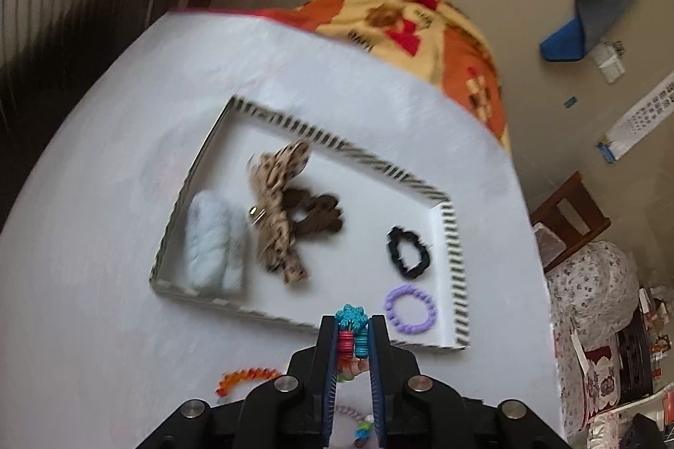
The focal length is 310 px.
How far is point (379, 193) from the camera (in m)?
0.398
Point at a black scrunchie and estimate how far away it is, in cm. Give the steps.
Location: (397, 234)
Edge pixels: (391, 229), (422, 273)
Size in the image = √((422 - 391)² + (273 - 229)²) = 54 px
Physical size ≈ 6.4 cm
Depth = focal length × physical size / size in the image = 310 × 6.4 / 54 = 36.7 cm
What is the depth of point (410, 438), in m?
0.064
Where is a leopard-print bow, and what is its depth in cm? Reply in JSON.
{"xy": [273, 172], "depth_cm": 28.2}
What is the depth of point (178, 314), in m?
0.210
